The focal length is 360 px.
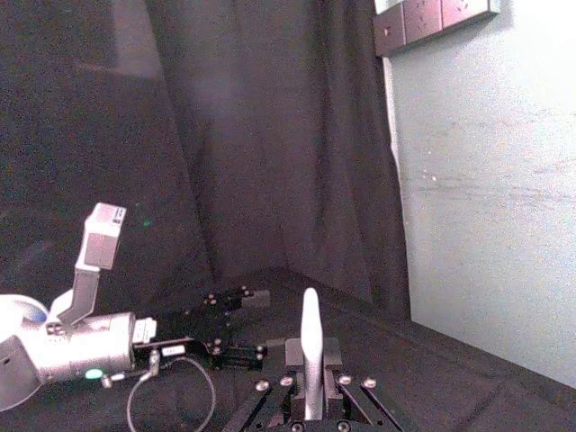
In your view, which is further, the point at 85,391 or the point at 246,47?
the point at 246,47

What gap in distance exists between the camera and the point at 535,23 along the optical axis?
0.577m

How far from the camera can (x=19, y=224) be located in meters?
0.659

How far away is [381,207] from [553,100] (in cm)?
39.4

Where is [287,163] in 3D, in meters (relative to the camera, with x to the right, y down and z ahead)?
(0.000, -0.127, 0.847)

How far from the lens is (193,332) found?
36.5 cm

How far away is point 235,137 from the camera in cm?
80.0

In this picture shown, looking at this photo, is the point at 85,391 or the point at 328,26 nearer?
the point at 85,391

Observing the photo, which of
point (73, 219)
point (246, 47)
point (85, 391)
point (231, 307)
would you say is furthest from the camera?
point (246, 47)

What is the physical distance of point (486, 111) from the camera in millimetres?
670

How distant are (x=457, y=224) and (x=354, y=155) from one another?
28.3 centimetres

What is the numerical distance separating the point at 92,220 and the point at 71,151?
0.490 metres

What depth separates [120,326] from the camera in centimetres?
34.7

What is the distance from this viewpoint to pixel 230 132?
0.794 m

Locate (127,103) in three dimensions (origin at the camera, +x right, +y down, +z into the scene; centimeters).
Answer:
(-31.9, -22.7, 70.1)

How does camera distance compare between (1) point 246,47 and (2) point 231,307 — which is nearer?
(2) point 231,307

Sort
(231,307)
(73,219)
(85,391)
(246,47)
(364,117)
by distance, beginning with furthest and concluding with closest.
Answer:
(364,117) > (246,47) > (73,219) > (85,391) > (231,307)

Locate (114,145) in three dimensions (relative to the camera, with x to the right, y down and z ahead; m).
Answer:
(-0.346, -0.143, 0.705)

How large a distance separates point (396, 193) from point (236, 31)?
20.26 inches

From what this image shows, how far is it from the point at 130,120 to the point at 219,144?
7.34 inches

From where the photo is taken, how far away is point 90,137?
684mm

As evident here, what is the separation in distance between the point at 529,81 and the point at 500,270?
14.17 inches

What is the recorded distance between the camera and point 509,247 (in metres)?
0.690
